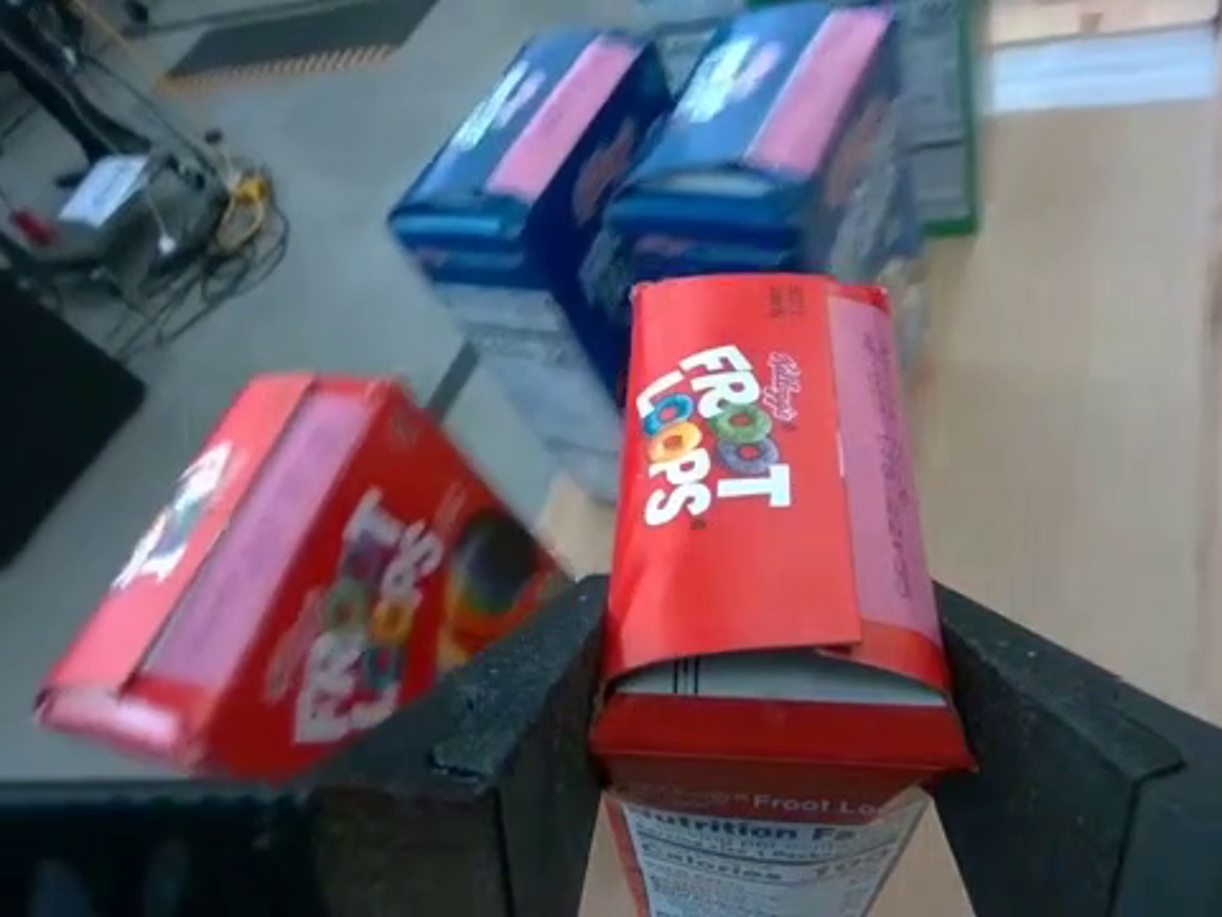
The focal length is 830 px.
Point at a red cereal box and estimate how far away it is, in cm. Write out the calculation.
Pixel: (334, 564)
Edge pixels: (108, 741), (450, 447)
Size in pixels = √((450 - 108)² + (741 - 447)²) = 451 px
True size ≈ 7.6 cm
Distance = focal length × true size / size in pixels = 830 × 7.6 / 451 = 14.0 cm
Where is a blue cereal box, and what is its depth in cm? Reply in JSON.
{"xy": [500, 215], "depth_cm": 17.5}
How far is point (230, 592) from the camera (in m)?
0.132
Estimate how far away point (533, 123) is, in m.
0.187
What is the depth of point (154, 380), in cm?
230.2
